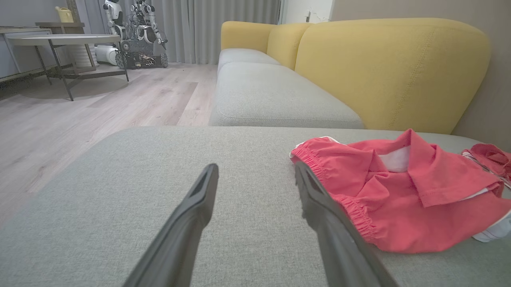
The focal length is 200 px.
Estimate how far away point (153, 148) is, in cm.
36.6
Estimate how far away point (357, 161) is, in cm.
26.3
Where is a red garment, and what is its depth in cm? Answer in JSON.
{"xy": [401, 183], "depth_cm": 24.9}
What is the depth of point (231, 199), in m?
0.262
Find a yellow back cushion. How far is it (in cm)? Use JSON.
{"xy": [401, 67], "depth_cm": 60.8}
